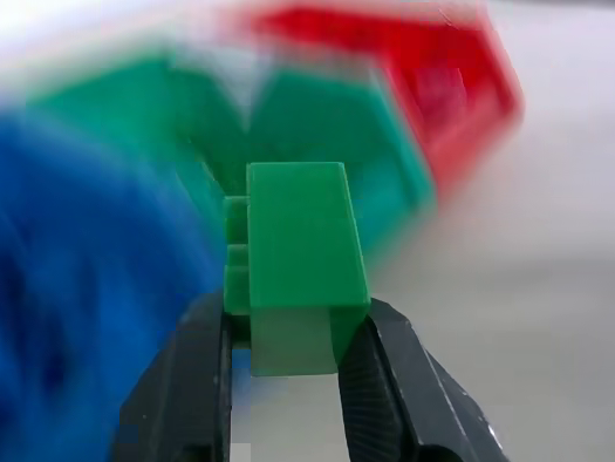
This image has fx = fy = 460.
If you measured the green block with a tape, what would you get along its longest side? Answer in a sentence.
I'd put the green block at 4.3 cm.
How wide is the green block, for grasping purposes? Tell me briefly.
Best guess: 2.5 cm.
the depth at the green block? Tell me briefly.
7.9 cm or so.
